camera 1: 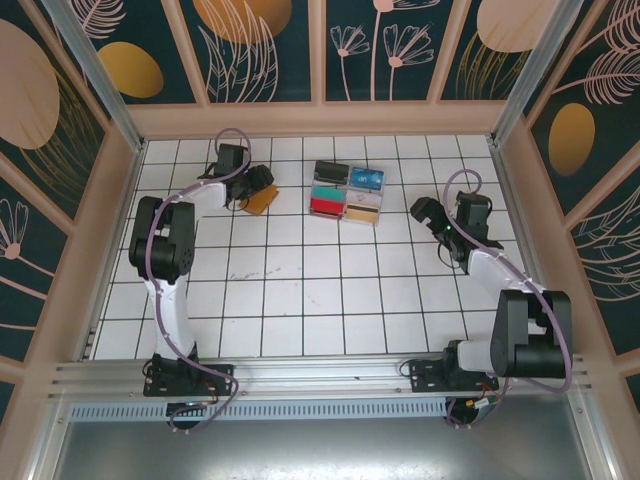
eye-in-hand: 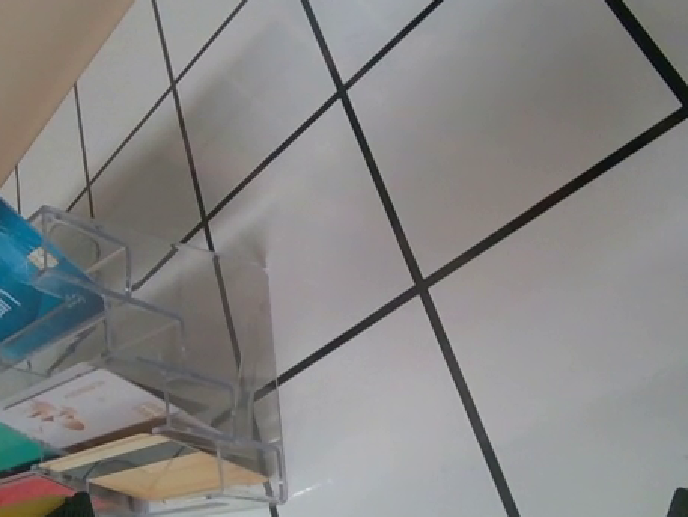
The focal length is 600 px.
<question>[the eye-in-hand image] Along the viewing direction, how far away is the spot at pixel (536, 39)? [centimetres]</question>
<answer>It's roughly 20.4 cm from the lens.</answer>
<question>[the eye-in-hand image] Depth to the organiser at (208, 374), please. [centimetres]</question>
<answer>Maybe 22.7 cm.</answer>
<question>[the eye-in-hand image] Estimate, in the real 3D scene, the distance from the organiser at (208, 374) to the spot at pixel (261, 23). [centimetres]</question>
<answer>~18.5 cm</answer>
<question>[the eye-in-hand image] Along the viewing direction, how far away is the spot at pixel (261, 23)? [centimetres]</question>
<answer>31.3 cm from the camera.</answer>
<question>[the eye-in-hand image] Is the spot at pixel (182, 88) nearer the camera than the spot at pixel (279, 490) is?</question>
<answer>No</answer>
